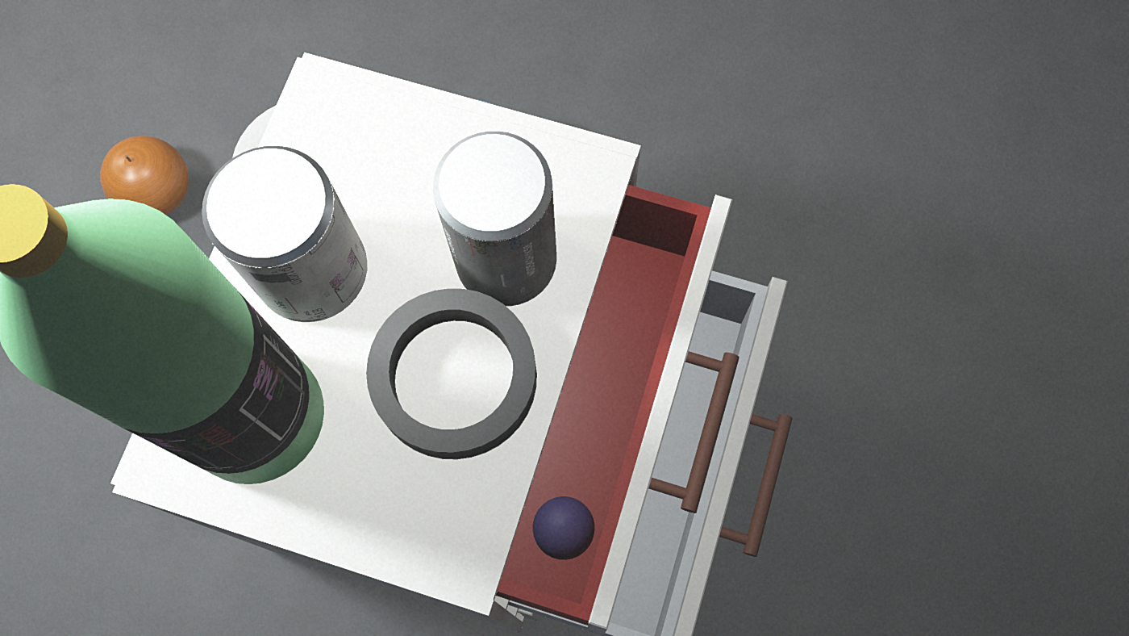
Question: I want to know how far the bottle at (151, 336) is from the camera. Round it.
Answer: 18 in

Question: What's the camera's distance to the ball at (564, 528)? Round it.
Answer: 29 in

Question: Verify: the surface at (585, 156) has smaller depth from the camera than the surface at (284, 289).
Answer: nope

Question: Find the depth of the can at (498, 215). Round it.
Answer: 23 in

